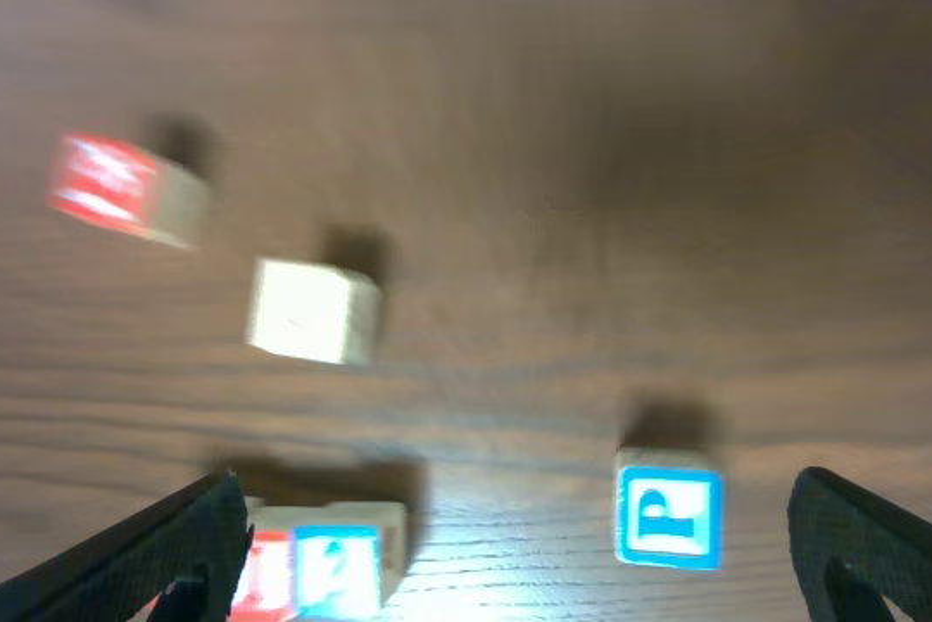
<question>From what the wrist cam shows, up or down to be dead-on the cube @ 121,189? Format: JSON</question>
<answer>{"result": "up"}</answer>
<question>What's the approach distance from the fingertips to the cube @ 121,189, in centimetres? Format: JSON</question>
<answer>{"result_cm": 14.3}</answer>
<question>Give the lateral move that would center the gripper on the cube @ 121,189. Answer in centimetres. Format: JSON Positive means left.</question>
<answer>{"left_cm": 15.2}</answer>
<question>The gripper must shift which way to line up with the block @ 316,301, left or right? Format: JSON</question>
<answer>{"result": "left"}</answer>
